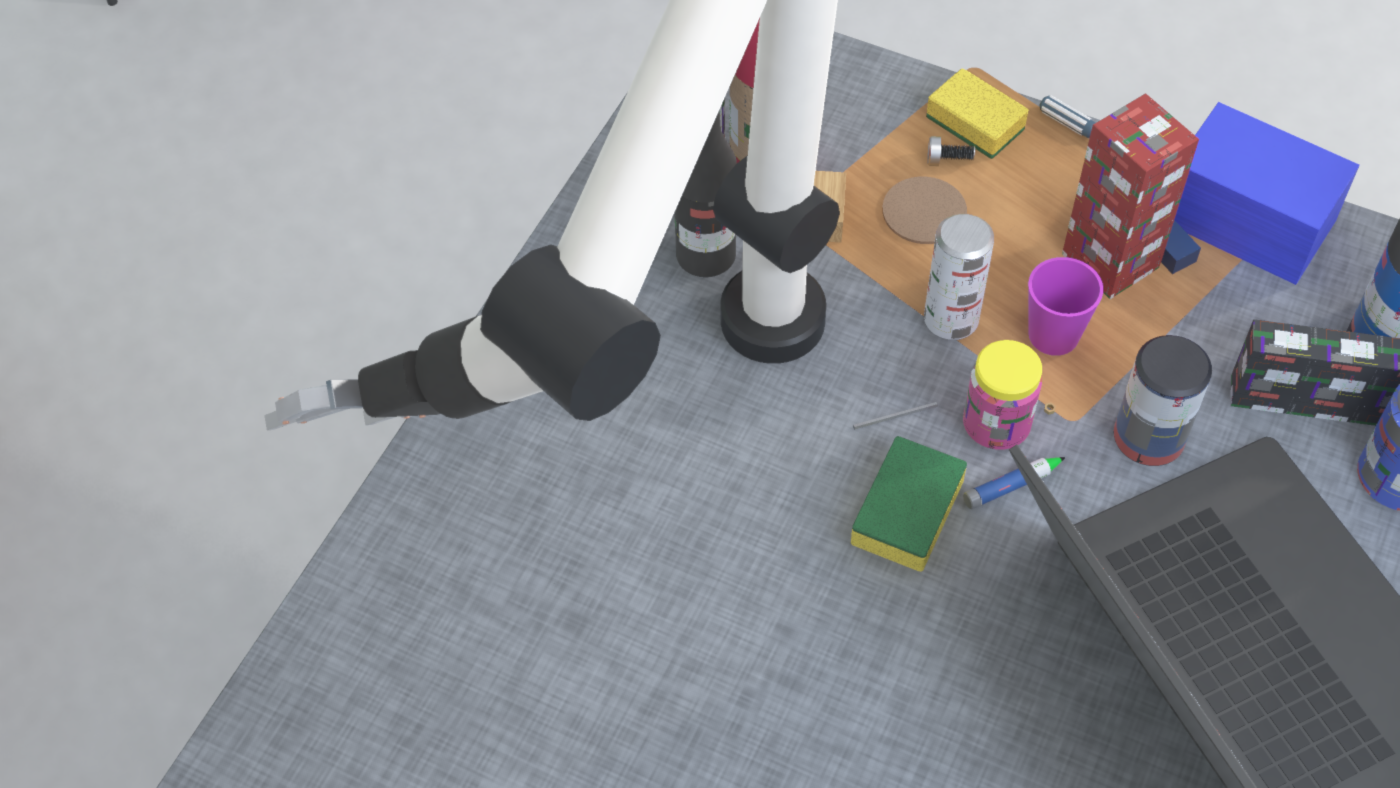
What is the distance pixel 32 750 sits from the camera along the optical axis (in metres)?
2.222

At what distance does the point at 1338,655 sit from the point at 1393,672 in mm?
46

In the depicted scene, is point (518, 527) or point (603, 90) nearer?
point (518, 527)

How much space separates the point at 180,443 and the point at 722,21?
1.476m

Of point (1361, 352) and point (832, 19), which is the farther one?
point (1361, 352)

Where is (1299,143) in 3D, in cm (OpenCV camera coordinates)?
(58.3, -24.4, 180.3)

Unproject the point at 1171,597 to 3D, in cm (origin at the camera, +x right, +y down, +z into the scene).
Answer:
(41.0, 17.7, 161.4)

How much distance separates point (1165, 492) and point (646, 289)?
1.745ft

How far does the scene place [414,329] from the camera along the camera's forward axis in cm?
256.1

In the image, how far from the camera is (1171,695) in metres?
1.458

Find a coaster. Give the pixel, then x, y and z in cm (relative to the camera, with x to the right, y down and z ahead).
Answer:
(921, 207), at (22.4, -18.8, 187.2)

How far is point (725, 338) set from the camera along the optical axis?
1785mm

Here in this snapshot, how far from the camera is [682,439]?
1.727 metres

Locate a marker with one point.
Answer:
[1007,483]

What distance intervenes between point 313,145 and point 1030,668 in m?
1.563

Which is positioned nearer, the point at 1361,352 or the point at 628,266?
the point at 628,266

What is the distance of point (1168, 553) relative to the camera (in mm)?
1638

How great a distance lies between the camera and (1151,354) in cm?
162.5

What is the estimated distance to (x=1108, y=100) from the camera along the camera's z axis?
2779 millimetres
